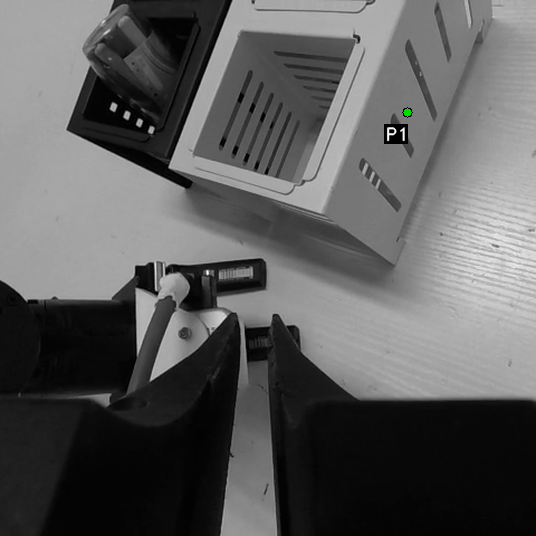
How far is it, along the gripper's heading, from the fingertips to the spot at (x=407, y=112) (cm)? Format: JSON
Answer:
{"estimate_cm": 13.7}
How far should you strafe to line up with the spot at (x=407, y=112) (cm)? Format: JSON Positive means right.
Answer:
{"right_cm": 7.8}
